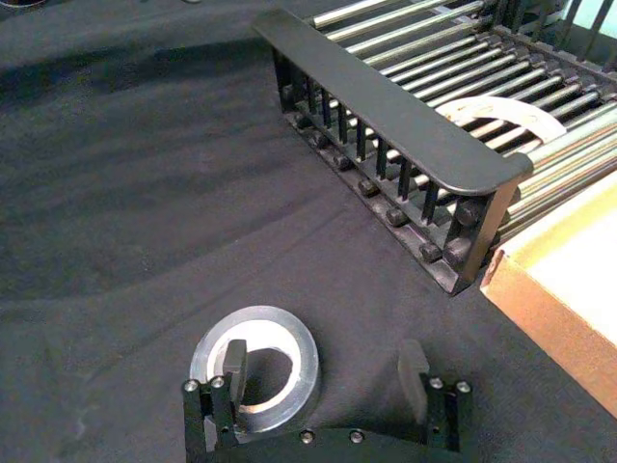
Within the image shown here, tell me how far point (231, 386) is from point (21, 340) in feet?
0.51

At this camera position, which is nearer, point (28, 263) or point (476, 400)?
point (476, 400)

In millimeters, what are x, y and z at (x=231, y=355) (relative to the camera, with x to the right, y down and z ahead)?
(-35, 52, 166)

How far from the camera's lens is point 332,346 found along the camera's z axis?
199mm

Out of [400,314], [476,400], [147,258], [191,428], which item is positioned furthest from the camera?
[147,258]

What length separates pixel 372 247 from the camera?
237 millimetres

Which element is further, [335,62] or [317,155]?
[317,155]

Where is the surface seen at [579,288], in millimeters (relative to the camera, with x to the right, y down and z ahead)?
(144, 28, 202)

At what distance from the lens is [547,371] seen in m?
0.18

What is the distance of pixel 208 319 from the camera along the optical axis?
21.8cm

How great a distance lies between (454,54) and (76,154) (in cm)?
35.9

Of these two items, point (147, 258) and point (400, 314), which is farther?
point (147, 258)

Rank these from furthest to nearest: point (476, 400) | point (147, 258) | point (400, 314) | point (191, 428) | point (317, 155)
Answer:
point (317, 155) > point (147, 258) > point (400, 314) > point (476, 400) > point (191, 428)

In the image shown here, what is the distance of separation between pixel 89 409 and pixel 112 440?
0.075 ft

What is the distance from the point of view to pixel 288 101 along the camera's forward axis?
0.32 metres

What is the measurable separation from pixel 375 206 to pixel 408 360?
114 mm

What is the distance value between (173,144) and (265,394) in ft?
0.78

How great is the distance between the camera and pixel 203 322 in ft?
0.71

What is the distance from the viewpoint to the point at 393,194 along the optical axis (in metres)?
0.23

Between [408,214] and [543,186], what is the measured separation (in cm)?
7.0

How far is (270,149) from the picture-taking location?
31.1 cm

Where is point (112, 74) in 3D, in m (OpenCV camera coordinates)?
(-0.230, -0.188, 0.436)

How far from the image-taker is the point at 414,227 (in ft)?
0.77
